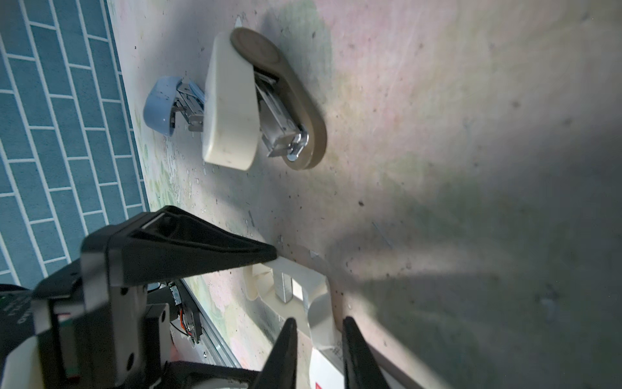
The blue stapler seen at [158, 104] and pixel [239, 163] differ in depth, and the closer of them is pixel [239, 163].
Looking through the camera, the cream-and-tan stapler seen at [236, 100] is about 0.08 m away.
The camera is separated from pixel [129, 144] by 0.58 m.
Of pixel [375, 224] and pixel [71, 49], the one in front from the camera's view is pixel [375, 224].
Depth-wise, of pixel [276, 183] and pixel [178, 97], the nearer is pixel [276, 183].
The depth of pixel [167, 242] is 0.10 m.
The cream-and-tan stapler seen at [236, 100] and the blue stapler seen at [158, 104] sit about 0.12 m from each other.
